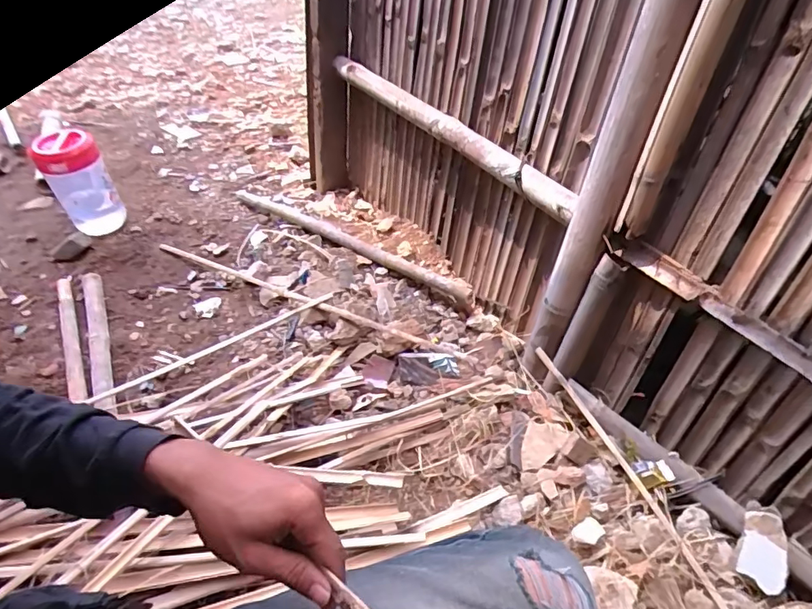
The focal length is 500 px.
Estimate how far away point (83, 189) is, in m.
1.413
